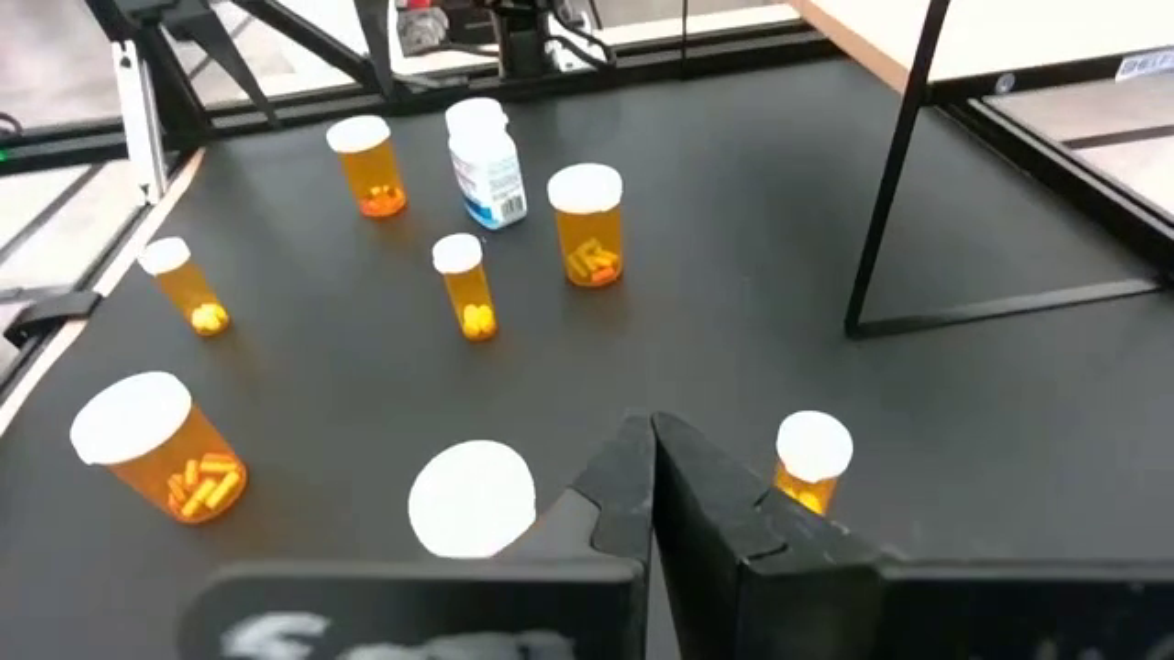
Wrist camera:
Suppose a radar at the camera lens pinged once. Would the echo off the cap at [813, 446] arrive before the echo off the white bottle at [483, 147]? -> Yes
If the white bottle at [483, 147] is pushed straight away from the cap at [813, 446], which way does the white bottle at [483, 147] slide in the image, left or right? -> Left
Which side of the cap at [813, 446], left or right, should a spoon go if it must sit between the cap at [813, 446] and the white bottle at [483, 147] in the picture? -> Left
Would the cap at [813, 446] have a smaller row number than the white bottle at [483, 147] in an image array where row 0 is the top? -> No
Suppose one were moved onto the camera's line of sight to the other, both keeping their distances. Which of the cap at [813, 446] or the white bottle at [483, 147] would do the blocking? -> The cap
